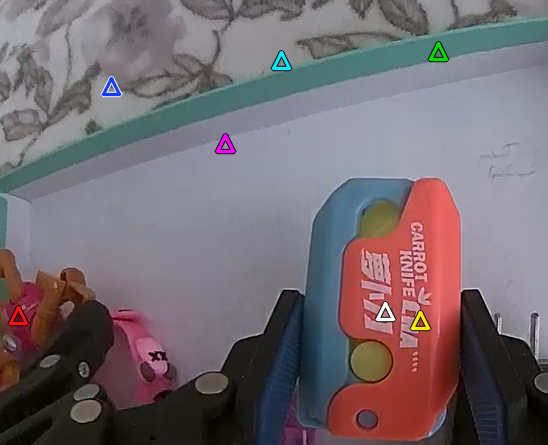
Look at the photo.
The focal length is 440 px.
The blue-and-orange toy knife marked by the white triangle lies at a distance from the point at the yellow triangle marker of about 9 mm.
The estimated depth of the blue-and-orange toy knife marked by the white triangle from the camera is 102 mm.
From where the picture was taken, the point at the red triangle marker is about 148 mm away.
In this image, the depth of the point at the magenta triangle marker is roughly 181 mm.
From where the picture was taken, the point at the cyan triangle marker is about 185 mm away.
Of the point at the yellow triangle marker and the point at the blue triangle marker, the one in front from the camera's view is the point at the yellow triangle marker.
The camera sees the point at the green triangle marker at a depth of 137 mm.
